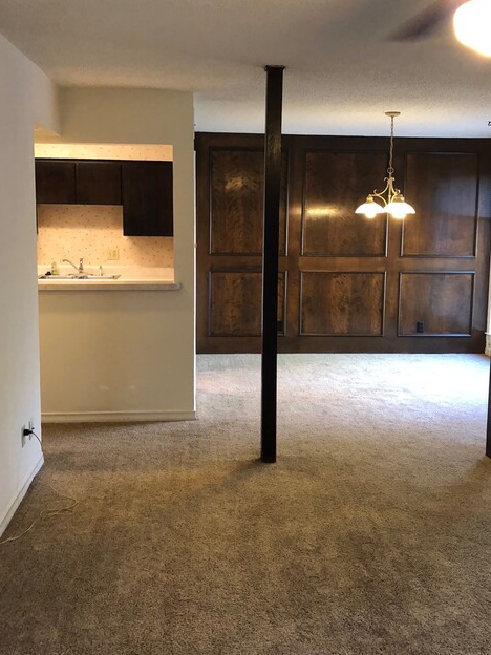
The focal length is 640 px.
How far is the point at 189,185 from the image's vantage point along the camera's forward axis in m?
4.65

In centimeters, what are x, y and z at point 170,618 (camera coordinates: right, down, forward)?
(-29, 112, 252)

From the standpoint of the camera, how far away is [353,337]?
24.5ft

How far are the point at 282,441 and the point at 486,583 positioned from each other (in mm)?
1908

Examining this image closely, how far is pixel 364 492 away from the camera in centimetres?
365

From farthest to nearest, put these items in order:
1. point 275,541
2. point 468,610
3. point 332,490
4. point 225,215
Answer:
1. point 225,215
2. point 332,490
3. point 275,541
4. point 468,610

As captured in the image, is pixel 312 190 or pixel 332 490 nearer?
pixel 332 490

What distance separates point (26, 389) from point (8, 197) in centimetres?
112

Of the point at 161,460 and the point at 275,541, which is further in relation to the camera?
the point at 161,460

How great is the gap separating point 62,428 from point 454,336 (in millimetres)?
4793

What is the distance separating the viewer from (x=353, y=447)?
4.37 meters

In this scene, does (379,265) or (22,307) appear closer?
(22,307)

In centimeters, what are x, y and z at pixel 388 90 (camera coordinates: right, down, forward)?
(101, -167, 443)

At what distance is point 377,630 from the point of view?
96.7 inches

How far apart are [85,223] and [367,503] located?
13.3 feet

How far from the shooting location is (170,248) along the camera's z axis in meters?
6.38

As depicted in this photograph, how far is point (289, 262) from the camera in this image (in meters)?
7.32

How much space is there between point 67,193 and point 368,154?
11.0 feet

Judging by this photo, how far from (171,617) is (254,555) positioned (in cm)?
56

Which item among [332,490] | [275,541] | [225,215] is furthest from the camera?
[225,215]

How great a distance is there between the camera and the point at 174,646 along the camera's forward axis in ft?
7.74

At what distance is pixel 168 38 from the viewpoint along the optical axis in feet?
10.4

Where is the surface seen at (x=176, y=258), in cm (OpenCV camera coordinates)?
(-51, -51, 474)
